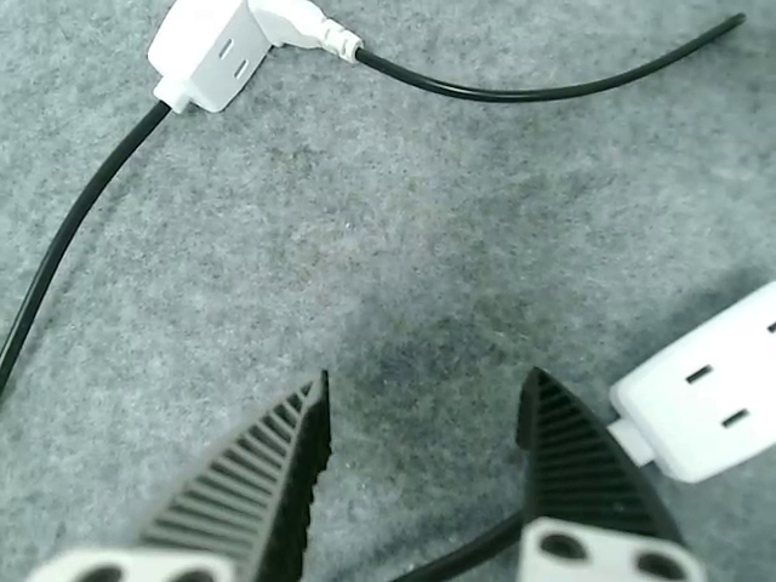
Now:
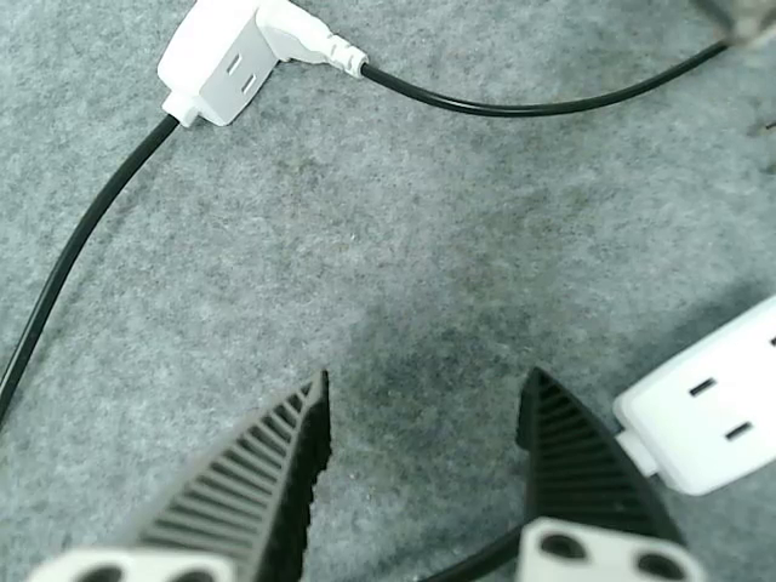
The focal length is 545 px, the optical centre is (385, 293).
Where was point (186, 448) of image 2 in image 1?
[179, 437]
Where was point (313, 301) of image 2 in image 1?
[307, 289]
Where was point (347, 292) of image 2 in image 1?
[342, 281]
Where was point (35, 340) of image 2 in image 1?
[27, 330]
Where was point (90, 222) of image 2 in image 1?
[81, 210]
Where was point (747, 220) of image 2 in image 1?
[744, 206]
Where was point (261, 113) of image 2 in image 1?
[254, 99]
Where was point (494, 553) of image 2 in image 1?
[489, 541]
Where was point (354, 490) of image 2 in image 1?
[350, 479]
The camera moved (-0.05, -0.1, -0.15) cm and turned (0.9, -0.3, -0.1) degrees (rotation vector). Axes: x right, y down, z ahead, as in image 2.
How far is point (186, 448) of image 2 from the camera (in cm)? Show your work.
In image 1: (179, 437)
Lens distortion: small
With the camera's turn undone = (179, 437) rotated by (-0.9, 0.3, 0.1) degrees = (181, 446)
Parallax in x = 181 − 186 = -5 px, too small to triangulate
Depth ≈ 16.7 cm
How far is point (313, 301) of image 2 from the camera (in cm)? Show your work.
In image 1: (307, 289)
Lens distortion: small
With the camera's turn undone = (307, 289) rotated by (-0.9, 0.3, 0.1) degrees = (310, 297)
Parallax in y = 297 − 301 = -4 px, too small to triangulate
Depth ≈ 16.7 cm
